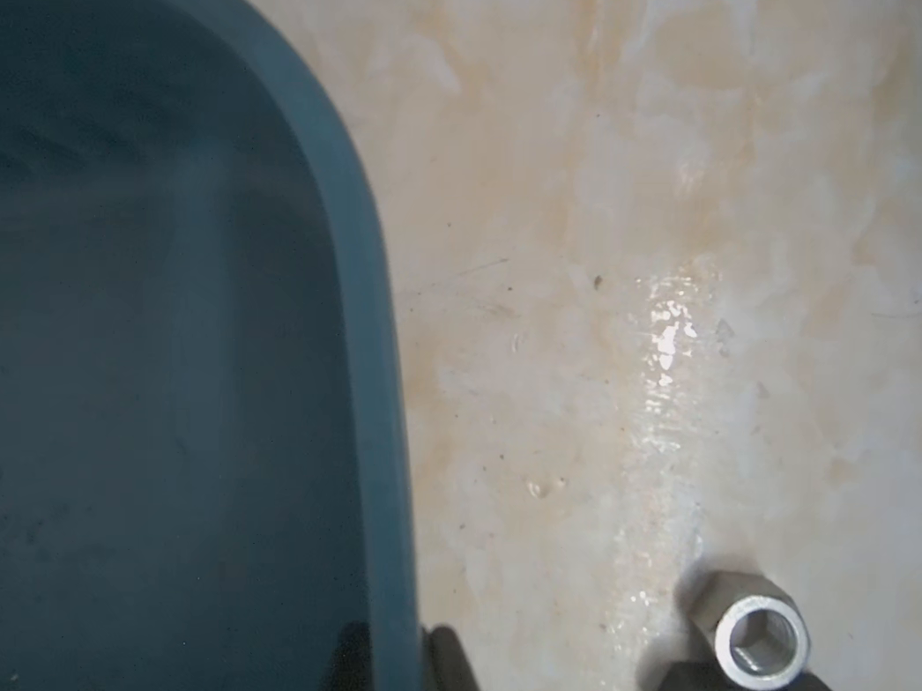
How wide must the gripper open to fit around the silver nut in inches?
0.9
